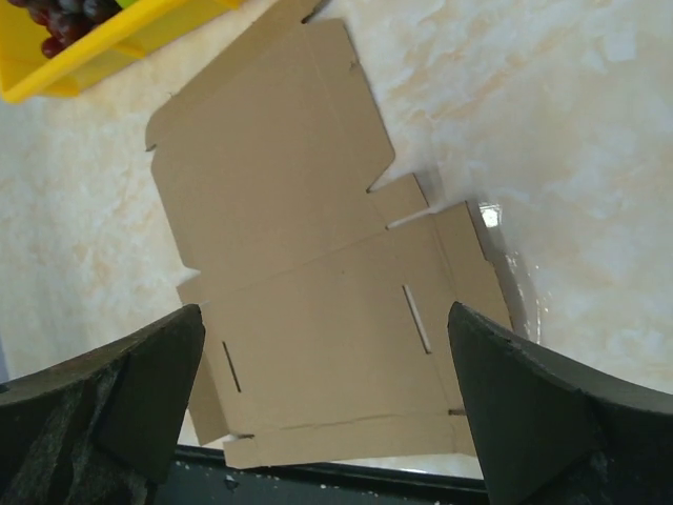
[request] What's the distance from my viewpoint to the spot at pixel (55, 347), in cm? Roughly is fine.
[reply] 59
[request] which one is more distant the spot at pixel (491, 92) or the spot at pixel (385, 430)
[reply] spot at pixel (385, 430)
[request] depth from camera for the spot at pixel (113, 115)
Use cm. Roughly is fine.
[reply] 44
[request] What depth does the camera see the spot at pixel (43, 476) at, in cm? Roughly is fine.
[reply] 7
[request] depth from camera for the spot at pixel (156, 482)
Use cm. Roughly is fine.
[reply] 11
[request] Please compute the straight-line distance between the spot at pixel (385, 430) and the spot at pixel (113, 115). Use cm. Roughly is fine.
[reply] 42
